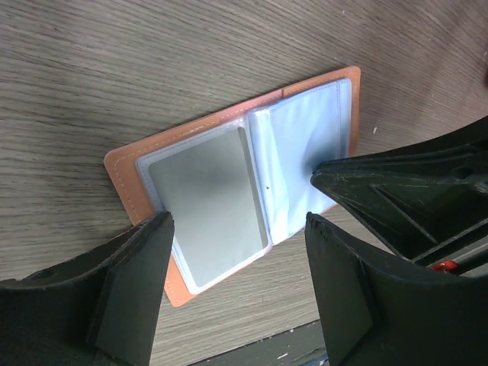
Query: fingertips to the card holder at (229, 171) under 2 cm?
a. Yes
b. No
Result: b
